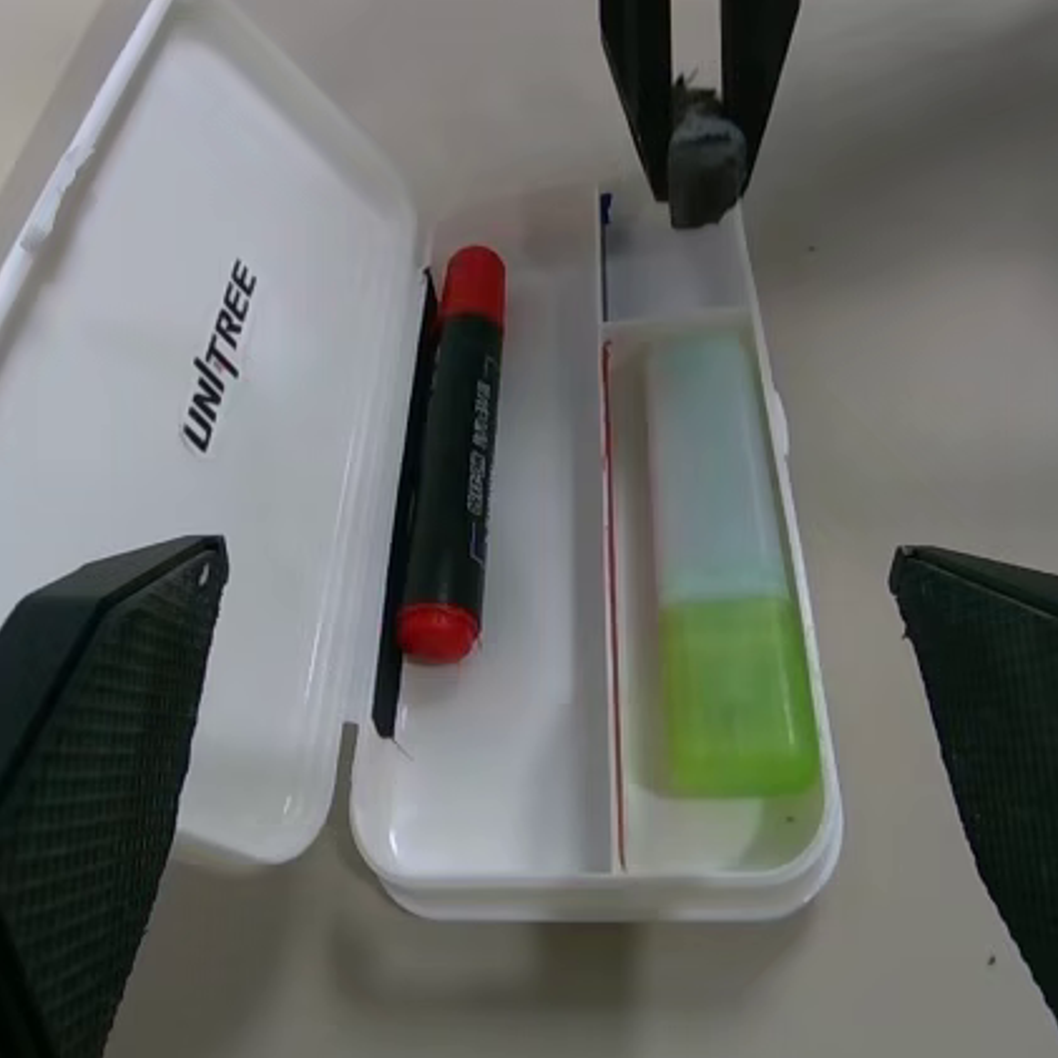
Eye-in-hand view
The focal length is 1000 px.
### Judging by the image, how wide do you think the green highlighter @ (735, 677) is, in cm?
2.7

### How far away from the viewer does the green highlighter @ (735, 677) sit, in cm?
19.7

